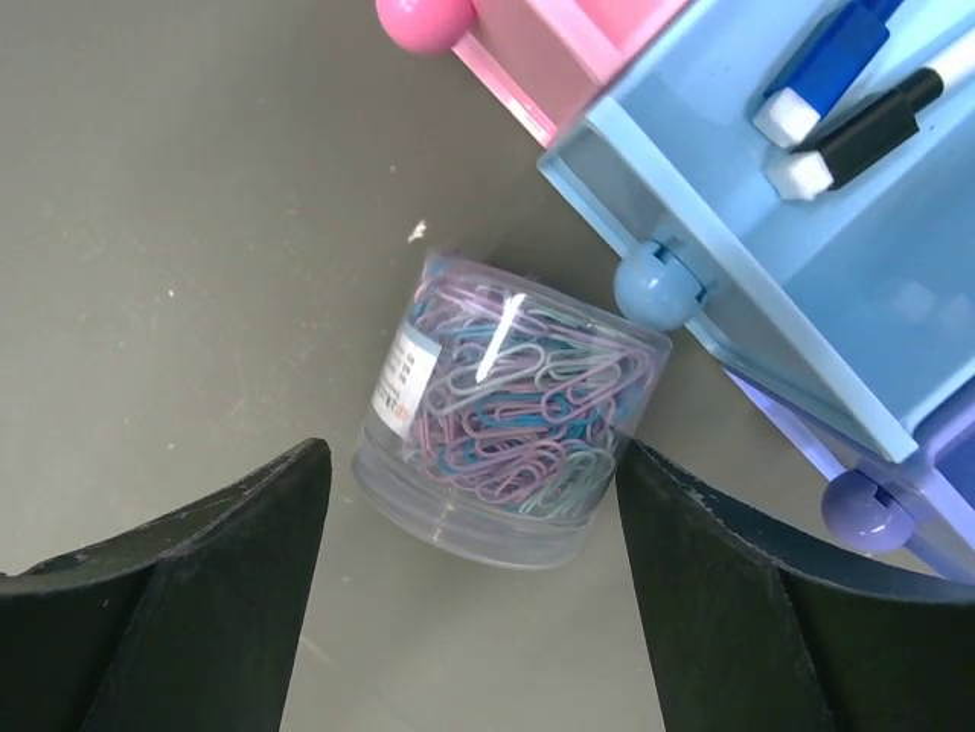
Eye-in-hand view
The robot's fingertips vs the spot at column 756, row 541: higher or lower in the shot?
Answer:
The robot's fingertips are higher in the shot.
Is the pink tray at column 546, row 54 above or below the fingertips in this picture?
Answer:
In the picture, the pink tray at column 546, row 54 is above the fingertips.
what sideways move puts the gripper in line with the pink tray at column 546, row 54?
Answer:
It's 13 mm to the right.
